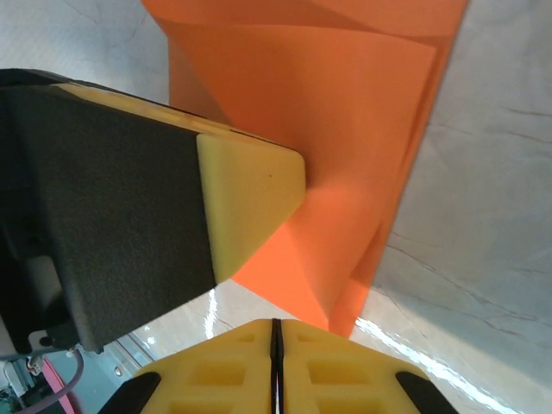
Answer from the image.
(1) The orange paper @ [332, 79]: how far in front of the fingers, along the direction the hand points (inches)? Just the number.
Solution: 1.0
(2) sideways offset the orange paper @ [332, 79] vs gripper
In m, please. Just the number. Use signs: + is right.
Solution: 0.014
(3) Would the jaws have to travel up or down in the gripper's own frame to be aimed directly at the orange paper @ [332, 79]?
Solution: up
